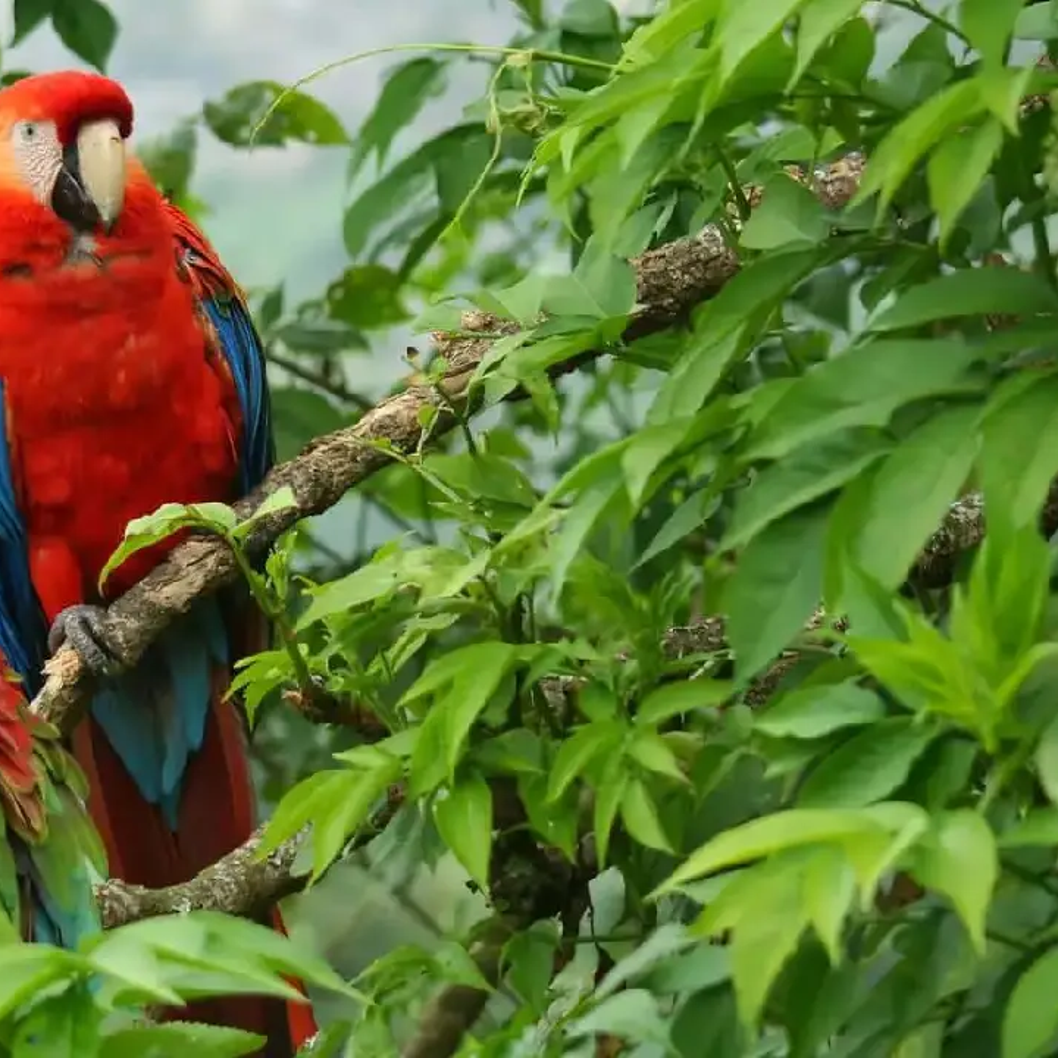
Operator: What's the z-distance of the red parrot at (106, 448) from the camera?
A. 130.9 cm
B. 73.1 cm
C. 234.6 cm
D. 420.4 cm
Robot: C
